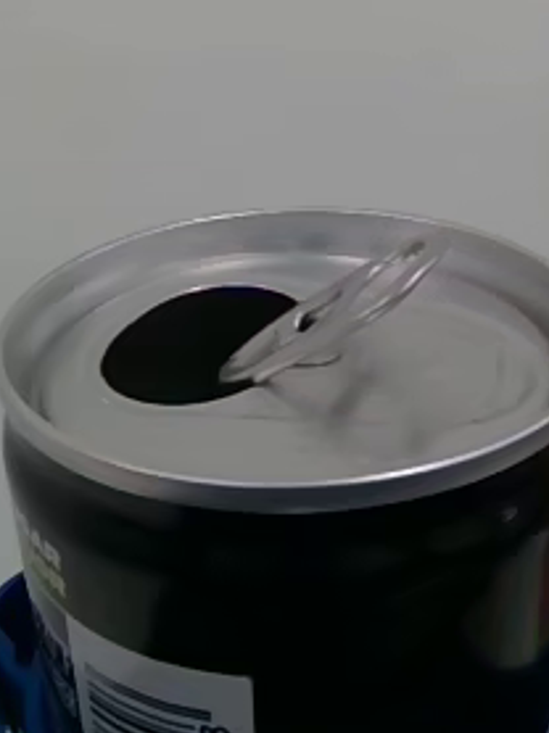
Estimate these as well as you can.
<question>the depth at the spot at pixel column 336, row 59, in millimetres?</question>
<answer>284</answer>
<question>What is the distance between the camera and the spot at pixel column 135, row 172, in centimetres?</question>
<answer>28</answer>
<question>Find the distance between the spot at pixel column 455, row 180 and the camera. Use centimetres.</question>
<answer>32</answer>
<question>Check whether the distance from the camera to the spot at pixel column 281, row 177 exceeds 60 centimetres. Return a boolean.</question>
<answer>false</answer>
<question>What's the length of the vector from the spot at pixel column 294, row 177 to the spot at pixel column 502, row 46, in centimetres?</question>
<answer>8</answer>
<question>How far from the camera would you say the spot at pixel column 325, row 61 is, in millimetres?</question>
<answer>283</answer>
